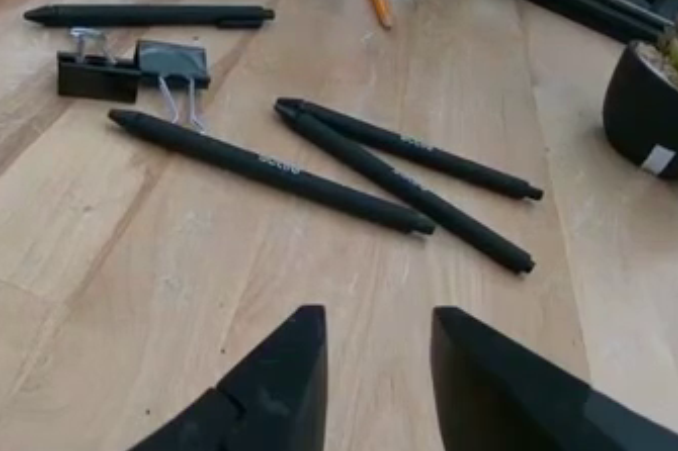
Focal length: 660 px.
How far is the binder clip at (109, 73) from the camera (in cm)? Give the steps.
Real size ≈ 6.2 cm
Edge pixels: (57, 64), (199, 89)
Size in the image = sqrt((199 - 57)^2 + (89 - 64)^2) = 144 px
Distance = focal length * real size / size in the image = 660 * 6.2 / 144 = 28.4 cm
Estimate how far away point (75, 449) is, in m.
0.166
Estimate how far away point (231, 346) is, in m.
0.208
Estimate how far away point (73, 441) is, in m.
0.167
